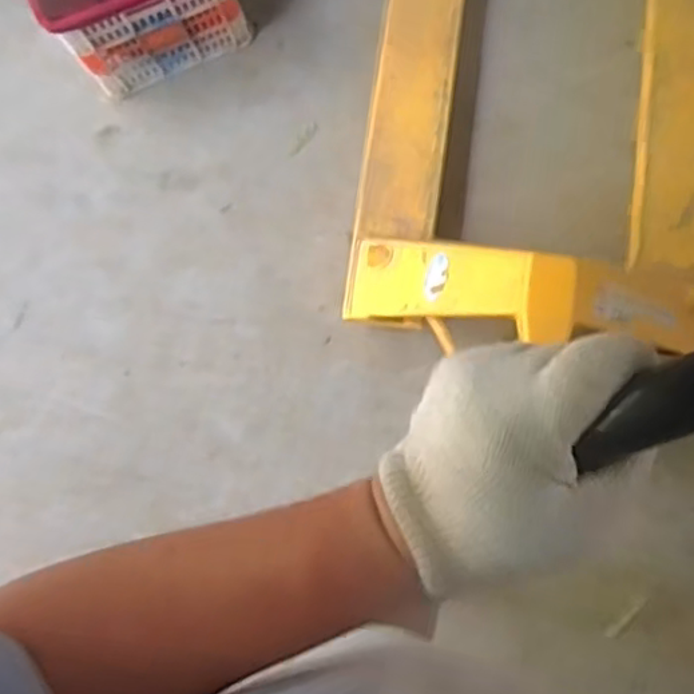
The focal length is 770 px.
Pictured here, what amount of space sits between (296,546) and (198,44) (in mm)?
1455

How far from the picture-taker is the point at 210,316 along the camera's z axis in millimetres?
1559

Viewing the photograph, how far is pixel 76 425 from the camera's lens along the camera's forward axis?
1.569 m

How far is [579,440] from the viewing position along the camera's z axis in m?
0.302

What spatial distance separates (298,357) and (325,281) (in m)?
0.157

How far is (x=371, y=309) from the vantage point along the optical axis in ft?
4.532

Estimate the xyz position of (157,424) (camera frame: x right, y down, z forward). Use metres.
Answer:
(-0.346, 0.139, 1.536)

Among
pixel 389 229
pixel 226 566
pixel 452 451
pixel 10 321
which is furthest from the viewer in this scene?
pixel 10 321

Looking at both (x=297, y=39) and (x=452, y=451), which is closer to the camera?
(x=452, y=451)

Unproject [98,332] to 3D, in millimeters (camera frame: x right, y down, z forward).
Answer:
(-471, -36, 1582)

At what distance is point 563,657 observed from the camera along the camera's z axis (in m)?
1.391

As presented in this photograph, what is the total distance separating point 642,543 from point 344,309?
69.6 centimetres

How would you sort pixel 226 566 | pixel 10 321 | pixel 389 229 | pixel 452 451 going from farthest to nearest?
pixel 10 321
pixel 389 229
pixel 226 566
pixel 452 451

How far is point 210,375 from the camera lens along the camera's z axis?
4.981 feet

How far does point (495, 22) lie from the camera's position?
161.8 centimetres

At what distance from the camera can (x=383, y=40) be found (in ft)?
5.057

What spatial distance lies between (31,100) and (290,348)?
0.772m

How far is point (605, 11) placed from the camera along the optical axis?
1567 millimetres

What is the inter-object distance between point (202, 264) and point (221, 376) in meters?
0.236

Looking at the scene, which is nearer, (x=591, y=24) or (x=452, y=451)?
(x=452, y=451)

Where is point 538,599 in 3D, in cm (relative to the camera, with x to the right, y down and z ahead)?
(35.4, 45.4, 140.7)

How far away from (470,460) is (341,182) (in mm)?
1311

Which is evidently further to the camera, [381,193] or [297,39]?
[297,39]
